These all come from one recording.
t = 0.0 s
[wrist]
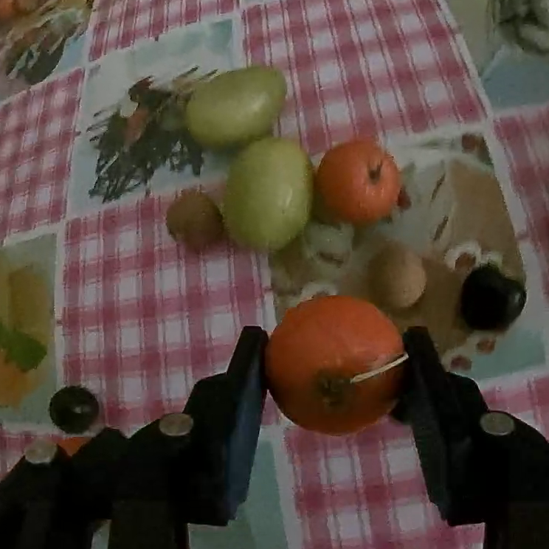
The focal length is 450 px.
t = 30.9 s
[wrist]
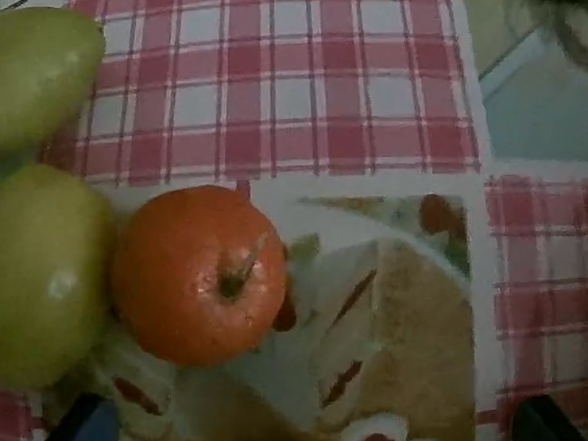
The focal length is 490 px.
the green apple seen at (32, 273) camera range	3 inches
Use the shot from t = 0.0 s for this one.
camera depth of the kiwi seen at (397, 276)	7 inches
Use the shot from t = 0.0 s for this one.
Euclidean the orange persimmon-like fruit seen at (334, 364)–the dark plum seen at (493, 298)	4 inches
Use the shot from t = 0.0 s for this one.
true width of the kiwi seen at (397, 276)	1 inch
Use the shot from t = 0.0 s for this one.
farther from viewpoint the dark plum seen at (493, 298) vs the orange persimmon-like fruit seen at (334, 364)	The dark plum
